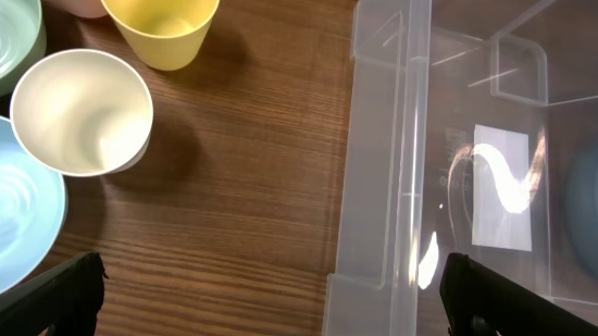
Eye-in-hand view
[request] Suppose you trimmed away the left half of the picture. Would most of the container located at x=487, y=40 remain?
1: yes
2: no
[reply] 1
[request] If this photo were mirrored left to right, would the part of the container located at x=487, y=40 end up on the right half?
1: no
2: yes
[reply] 1
